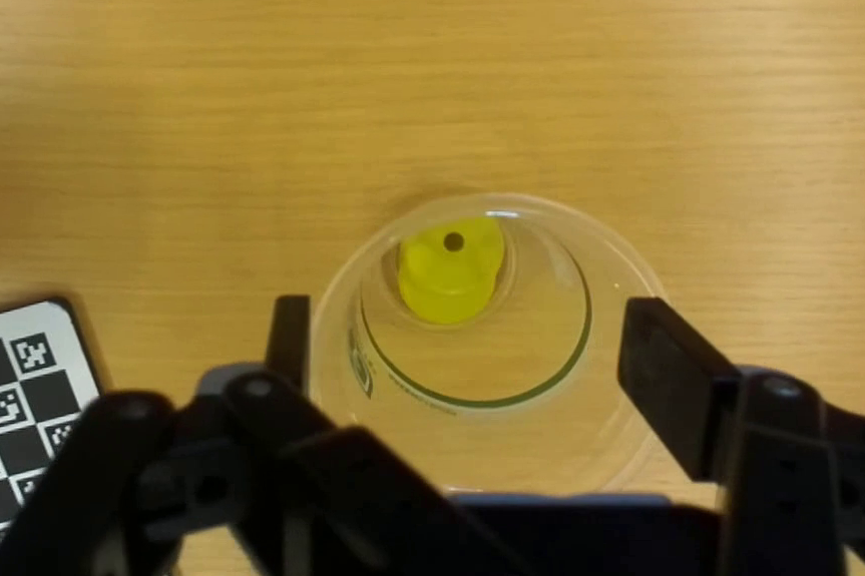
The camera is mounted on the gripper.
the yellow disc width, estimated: 0.041 m
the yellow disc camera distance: 0.279 m
